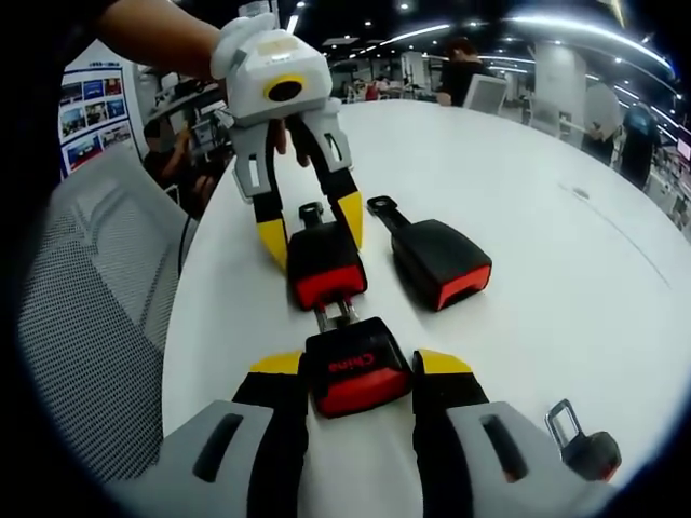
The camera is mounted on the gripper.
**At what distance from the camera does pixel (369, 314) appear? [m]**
approximately 0.150 m

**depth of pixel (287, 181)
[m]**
approximately 0.355 m

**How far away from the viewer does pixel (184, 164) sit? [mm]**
approximately 1350 mm

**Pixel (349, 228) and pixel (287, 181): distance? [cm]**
approximately 21.9 cm

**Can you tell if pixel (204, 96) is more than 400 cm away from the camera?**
no

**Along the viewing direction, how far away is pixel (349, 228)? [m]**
approximately 0.191 m

